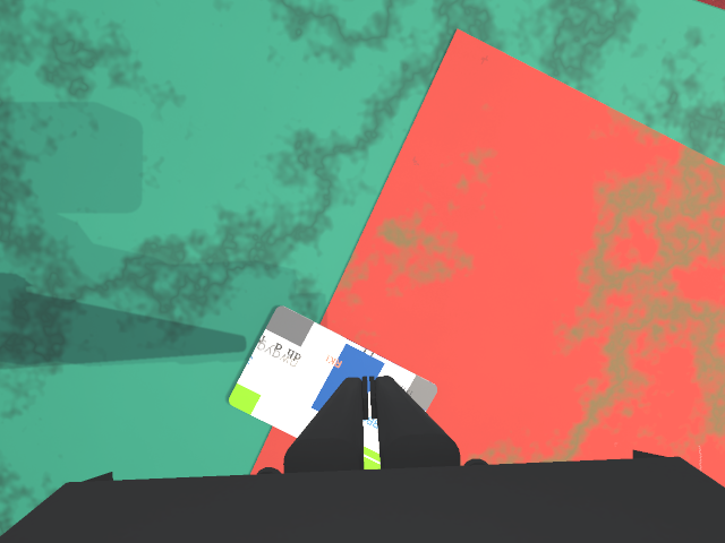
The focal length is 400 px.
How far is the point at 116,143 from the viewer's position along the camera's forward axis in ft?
0.581

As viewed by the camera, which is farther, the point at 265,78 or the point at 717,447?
the point at 717,447

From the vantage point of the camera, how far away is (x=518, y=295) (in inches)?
7.40

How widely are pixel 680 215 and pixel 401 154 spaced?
133 millimetres

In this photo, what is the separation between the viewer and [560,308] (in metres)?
0.189

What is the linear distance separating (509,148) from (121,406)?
0.217m

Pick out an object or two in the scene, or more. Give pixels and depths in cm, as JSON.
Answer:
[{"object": "card", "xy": [310, 375], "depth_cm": 18.9}]

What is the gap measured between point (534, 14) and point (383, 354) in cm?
16.7

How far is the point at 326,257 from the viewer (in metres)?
0.185

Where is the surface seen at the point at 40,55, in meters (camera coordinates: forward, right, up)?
(0.173, -0.139, 0.093)

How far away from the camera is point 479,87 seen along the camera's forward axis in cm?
17.8

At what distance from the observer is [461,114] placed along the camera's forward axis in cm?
17.9

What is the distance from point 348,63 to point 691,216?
17.3 cm

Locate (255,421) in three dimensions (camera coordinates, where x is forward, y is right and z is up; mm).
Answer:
(192, -51, -72)

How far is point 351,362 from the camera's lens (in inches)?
7.43

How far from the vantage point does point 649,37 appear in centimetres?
17.8

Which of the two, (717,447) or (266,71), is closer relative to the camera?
(266,71)
